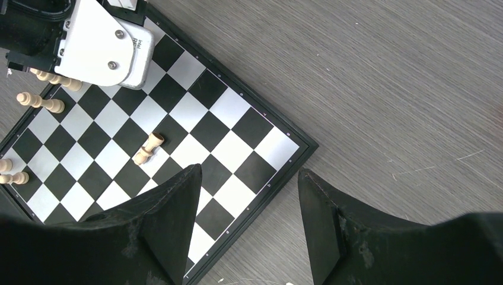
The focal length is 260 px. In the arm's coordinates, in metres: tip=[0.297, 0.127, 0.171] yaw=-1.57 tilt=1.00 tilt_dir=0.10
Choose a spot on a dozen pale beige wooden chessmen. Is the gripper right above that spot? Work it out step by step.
Dozen pale beige wooden chessmen: at (28, 99)
Where the gripper would land: (268, 172)
Gap right in the image ≈ -0.269 m
Gap up in the image ≈ 0.080 m
Image right, in the arm's axes = (cos(yaw), sin(yaw)) = (cos(-1.57), sin(-1.57)) = (0.001, -1.000)
Image up, in the arm's axes = (-sin(yaw), cos(yaw)) = (1.000, 0.001)
Move = gap right × image right + gap up × image up = -0.269 × (0.001, -1.000) + 0.080 × (1.000, 0.001) = (0.080, 0.269) m
Target = tip + move = (0.297, 0.127) + (0.080, 0.269) = (0.377, 0.396) m
Length of the move = √(0.080² + 0.269²) = 0.281 m
Lined up (within 0.02 m)? 0.281 ≥ 0.02, so no
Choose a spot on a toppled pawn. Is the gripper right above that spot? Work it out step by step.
Toppled pawn: at (156, 139)
Where the gripper would land: (268, 172)
Gap right in the image ≈ -0.127 m
Gap up in the image ≈ 0.036 m
Image right, in the arm's axes = (cos(yaw), sin(yaw)) = (cos(-1.57), sin(-1.57)) = (0.001, -1.000)
Image up, in the arm's axes = (-sin(yaw), cos(yaw)) = (1.000, 0.001)
Move = gap right × image right + gap up × image up = -0.127 × (0.001, -1.000) + 0.036 × (1.000, 0.001) = (0.036, 0.127) m
Target = tip + move = (0.297, 0.127) + (0.036, 0.127) = (0.333, 0.254) m
Length of the move = √(0.036² + 0.127²) = 0.132 m
Lined up (within 0.02 m)? 0.132 ≥ 0.02, so no
